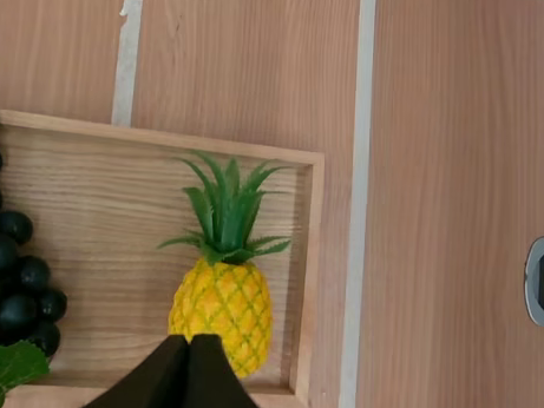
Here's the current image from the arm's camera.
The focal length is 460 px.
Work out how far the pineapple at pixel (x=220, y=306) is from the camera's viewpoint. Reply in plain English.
About 9.1 inches from the camera.
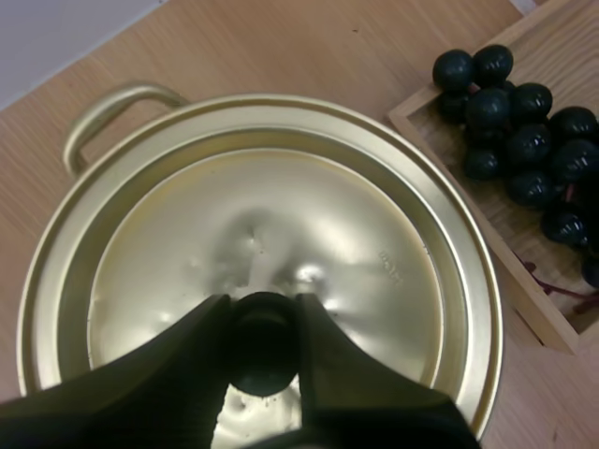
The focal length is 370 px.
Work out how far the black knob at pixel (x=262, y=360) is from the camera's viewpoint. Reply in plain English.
About 4.3 inches from the camera.
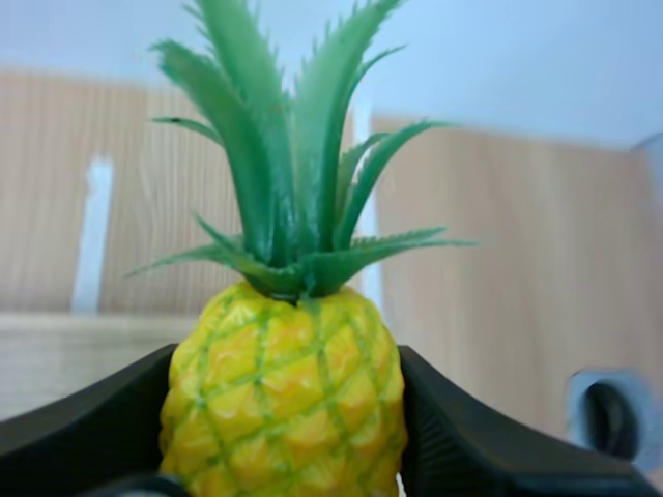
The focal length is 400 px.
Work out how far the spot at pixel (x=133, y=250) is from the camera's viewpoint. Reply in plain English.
About 9.0 inches from the camera.
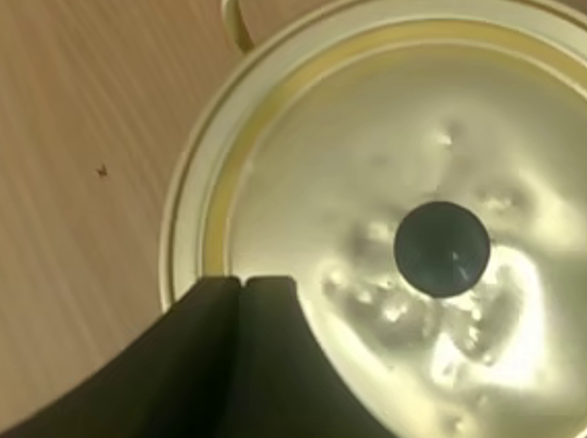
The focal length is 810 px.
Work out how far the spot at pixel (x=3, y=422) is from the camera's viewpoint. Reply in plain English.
About 13.2 inches from the camera.
